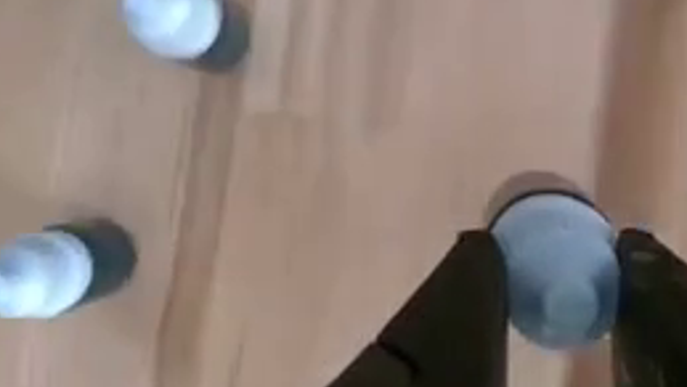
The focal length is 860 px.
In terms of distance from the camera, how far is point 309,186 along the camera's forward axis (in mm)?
212

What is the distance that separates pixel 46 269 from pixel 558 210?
0.392ft

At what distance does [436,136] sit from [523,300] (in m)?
0.113

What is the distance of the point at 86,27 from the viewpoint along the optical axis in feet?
0.718

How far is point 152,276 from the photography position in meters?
0.219

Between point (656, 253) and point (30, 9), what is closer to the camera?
point (656, 253)

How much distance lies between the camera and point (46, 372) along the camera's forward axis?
0.224 metres

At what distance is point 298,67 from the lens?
0.693 ft

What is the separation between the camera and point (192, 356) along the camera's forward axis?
21.8 centimetres

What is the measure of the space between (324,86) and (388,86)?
0.051 feet

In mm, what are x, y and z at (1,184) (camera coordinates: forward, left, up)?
(224, 81, 3)

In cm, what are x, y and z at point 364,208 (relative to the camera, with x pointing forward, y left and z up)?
(21.0, -0.6, -0.3)

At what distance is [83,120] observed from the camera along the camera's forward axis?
0.720ft

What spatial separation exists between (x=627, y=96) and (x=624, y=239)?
0.111m

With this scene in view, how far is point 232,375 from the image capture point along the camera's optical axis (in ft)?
0.711

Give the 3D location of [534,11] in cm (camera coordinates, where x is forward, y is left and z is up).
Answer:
(20.2, -4.7, 4.4)

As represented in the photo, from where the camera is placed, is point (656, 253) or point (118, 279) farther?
point (118, 279)

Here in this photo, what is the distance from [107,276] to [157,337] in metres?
0.019

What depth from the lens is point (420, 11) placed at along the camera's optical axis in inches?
8.13

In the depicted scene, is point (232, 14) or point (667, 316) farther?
point (232, 14)
